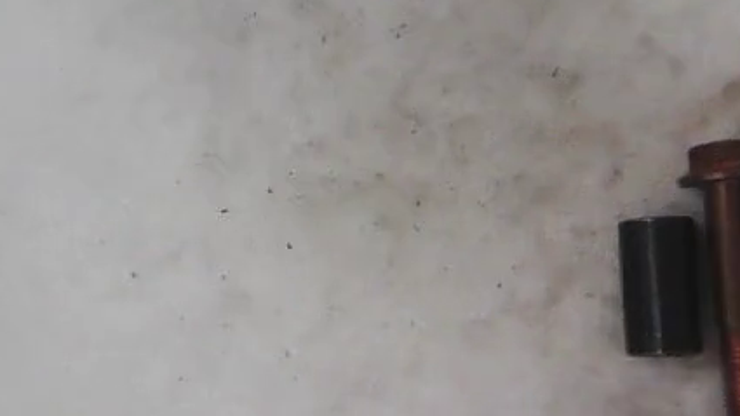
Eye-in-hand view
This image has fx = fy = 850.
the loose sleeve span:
3.4 centimeters
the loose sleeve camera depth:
20.7 centimeters
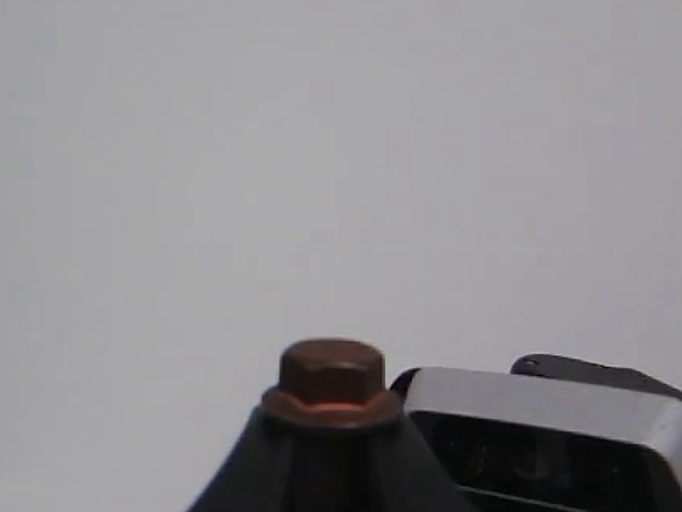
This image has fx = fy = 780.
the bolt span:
1.5 centimeters
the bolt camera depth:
10.8 centimeters
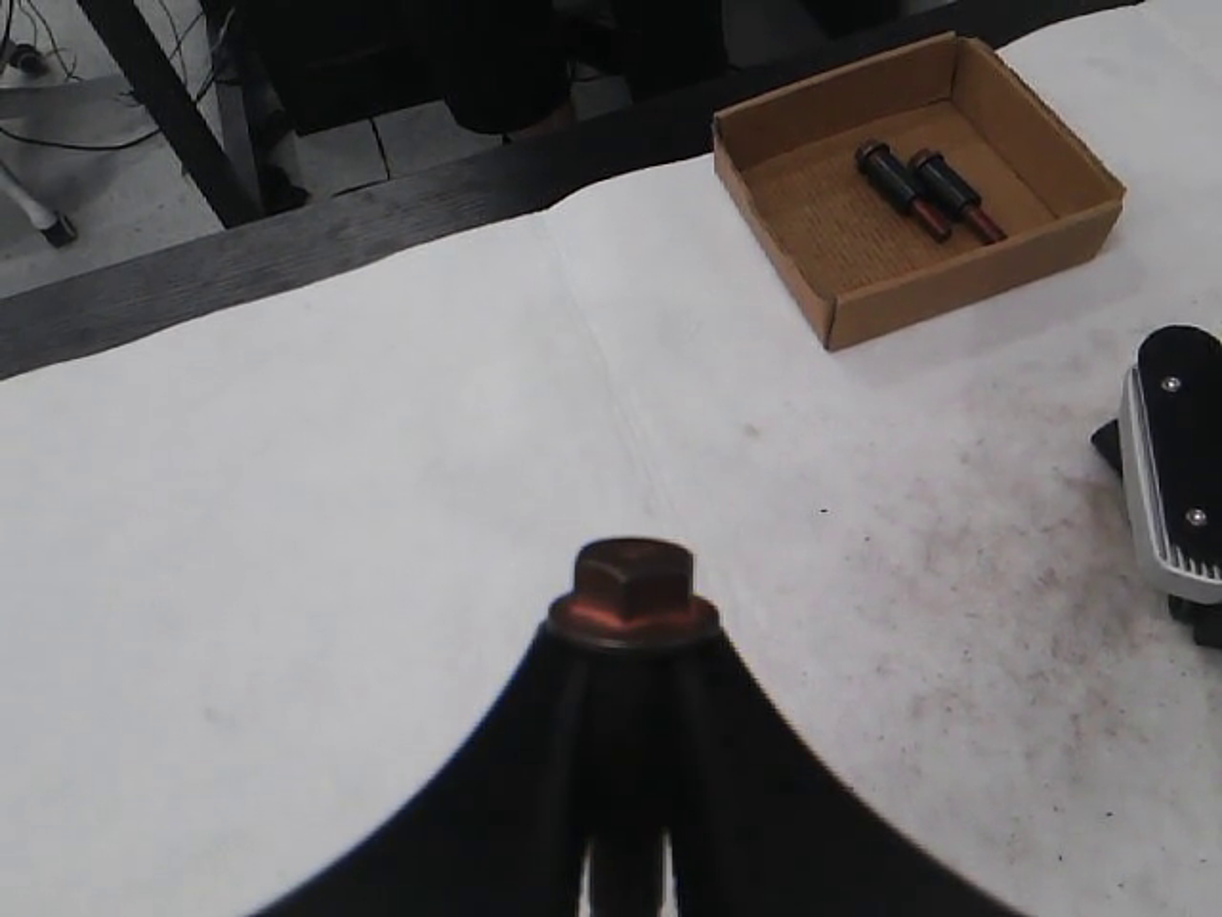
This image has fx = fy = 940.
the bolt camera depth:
10.6 centimeters
